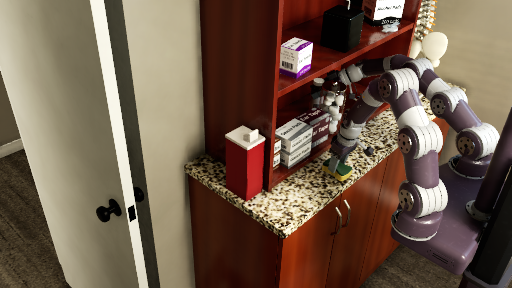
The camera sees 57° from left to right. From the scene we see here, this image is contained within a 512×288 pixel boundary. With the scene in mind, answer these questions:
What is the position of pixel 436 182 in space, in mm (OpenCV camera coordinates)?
(481, 103, 1270)

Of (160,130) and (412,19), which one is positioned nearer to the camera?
(160,130)

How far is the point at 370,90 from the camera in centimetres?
138.8

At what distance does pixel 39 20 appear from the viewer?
4.387ft

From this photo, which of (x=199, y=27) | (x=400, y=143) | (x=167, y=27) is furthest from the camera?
(x=199, y=27)

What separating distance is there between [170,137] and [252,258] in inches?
20.76

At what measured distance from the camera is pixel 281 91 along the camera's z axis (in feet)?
4.786

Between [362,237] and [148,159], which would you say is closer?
[148,159]

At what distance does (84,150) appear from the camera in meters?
1.508

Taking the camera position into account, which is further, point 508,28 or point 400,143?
point 508,28

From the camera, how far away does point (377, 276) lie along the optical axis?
253.2cm

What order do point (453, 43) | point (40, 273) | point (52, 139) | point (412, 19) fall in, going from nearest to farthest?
1. point (52, 139)
2. point (412, 19)
3. point (453, 43)
4. point (40, 273)

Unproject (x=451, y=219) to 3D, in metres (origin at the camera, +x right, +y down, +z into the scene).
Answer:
(0.572, 0.221, 1.392)

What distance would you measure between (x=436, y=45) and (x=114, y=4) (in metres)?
1.428

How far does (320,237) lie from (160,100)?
772 millimetres

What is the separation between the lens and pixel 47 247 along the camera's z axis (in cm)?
263.0

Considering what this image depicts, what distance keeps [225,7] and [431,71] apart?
29.28 inches

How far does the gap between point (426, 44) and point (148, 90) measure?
1309 mm

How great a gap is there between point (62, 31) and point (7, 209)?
78.81 inches

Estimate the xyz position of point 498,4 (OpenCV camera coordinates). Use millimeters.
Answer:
(1059, -609, 2080)

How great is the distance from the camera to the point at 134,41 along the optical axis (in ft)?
4.528

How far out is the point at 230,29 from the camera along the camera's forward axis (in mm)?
1445

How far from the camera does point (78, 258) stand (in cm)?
208.6
